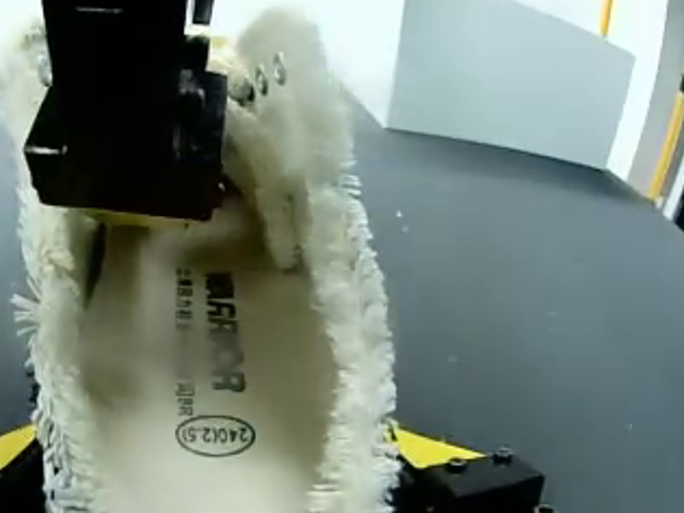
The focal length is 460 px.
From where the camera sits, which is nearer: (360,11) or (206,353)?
(206,353)

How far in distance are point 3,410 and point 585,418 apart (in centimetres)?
20.2

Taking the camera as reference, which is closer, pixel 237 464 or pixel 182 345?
pixel 237 464

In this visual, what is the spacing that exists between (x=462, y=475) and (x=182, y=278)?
91 mm

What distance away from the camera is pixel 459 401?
0.488 ft

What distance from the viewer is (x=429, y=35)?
0.351m

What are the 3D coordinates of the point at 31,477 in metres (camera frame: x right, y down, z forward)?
(-0.063, 0.048, 0.072)

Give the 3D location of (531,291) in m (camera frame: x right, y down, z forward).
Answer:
(0.097, 0.016, 0.217)

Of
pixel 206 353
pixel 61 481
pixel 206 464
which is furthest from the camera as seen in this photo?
pixel 206 353

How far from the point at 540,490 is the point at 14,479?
0.340 feet

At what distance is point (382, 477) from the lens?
0.076 m

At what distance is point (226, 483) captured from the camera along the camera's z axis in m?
0.083

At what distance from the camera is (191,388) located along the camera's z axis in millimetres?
101

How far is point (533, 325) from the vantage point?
19.4 centimetres

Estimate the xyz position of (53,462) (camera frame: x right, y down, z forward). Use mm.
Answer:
(-50, 38, 65)

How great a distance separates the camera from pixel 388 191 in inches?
10.88

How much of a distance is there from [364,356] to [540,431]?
0.097 m

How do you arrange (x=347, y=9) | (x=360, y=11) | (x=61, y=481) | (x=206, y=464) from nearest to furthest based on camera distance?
(x=61, y=481)
(x=206, y=464)
(x=360, y=11)
(x=347, y=9)

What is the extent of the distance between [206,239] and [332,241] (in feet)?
0.176

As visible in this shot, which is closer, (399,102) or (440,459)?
(440,459)

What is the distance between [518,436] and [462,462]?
71mm

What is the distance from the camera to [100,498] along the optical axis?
2.57 inches

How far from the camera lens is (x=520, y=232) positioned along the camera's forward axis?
0.884 feet
